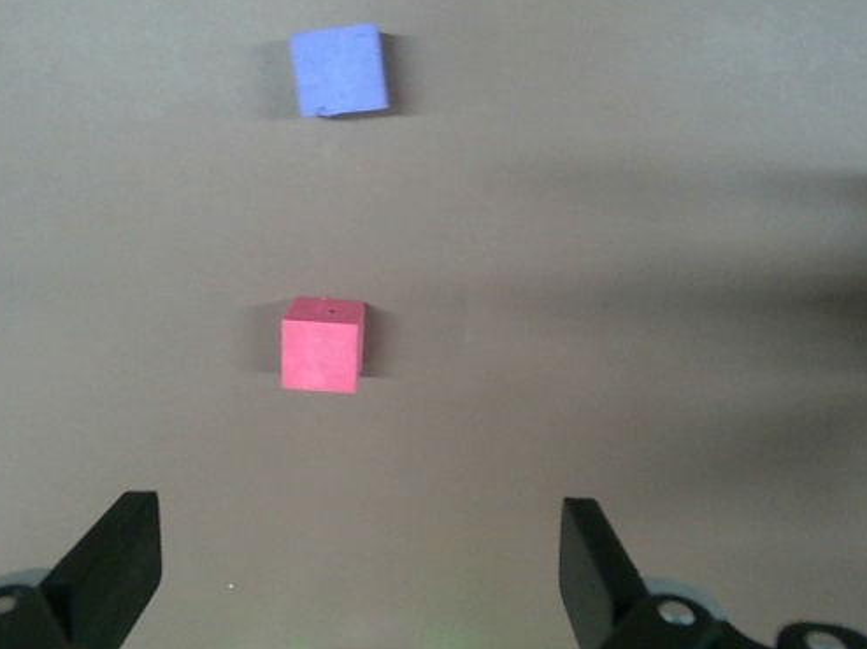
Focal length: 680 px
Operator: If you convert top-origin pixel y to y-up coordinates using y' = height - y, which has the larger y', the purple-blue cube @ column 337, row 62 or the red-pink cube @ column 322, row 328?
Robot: The purple-blue cube
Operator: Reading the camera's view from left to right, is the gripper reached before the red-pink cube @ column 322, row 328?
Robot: No
